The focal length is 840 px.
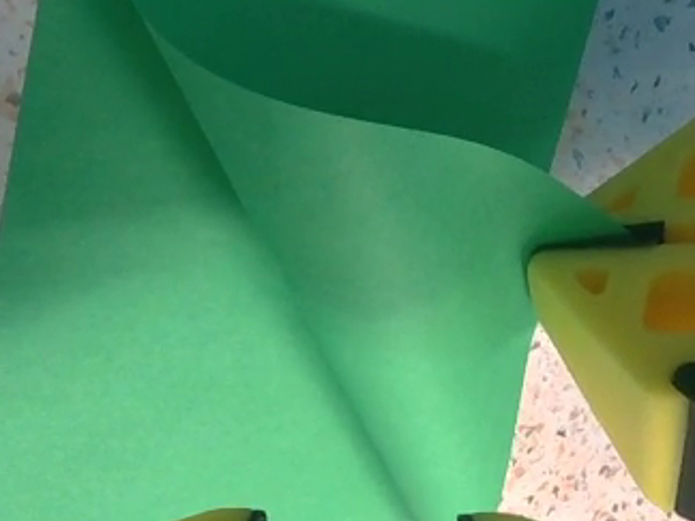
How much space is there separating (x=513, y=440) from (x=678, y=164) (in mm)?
75

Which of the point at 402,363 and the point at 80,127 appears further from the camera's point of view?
the point at 402,363

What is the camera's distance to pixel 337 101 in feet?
0.45

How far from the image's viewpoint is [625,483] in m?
0.20

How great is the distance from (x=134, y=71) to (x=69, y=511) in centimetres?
6.9

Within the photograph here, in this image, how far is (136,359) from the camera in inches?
5.14

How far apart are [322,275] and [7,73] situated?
5.3 centimetres

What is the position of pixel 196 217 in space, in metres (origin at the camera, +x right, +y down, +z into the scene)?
(-0.023, -0.007, 0.129)

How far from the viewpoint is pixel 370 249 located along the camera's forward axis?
0.403 ft

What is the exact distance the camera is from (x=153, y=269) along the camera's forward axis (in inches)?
5.03

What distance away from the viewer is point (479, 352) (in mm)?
144

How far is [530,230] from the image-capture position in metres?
0.13

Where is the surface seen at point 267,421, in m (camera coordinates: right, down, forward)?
(-0.014, 0.028, 0.145)

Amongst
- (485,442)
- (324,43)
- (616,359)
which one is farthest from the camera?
(485,442)

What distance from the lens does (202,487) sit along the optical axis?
0.14 m

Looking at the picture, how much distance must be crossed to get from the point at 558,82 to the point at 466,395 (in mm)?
61

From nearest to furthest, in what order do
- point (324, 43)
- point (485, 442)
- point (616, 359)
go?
point (616, 359) < point (324, 43) < point (485, 442)

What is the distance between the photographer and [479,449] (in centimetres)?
16.0

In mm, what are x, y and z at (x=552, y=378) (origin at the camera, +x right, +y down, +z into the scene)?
(44, 25, 179)

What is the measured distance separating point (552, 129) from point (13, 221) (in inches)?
3.86

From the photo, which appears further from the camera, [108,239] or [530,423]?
[530,423]

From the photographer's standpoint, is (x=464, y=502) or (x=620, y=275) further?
(x=464, y=502)

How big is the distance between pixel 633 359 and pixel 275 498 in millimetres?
72
